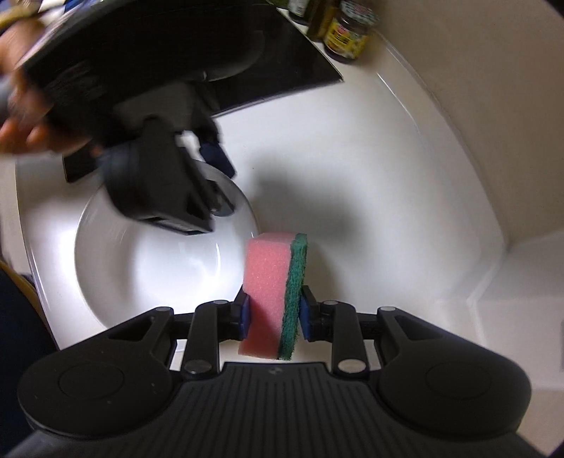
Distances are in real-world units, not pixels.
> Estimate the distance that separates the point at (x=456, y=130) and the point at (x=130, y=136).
42.2 centimetres
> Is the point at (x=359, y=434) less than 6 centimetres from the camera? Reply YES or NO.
YES
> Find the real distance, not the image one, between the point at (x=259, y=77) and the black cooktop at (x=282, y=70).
3.8 centimetres
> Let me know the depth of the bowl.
23.3 centimetres
